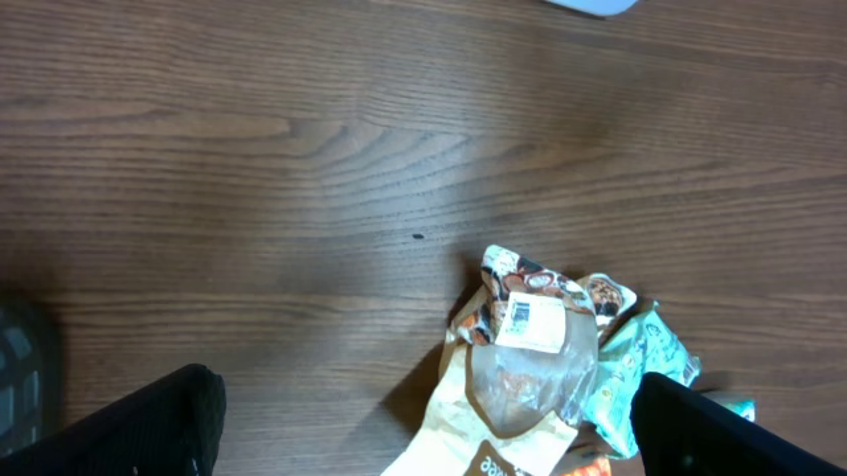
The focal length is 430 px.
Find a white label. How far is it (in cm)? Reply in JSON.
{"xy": [534, 328], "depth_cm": 29.0}
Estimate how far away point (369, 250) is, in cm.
31.5
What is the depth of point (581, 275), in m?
0.355
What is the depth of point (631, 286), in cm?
36.7
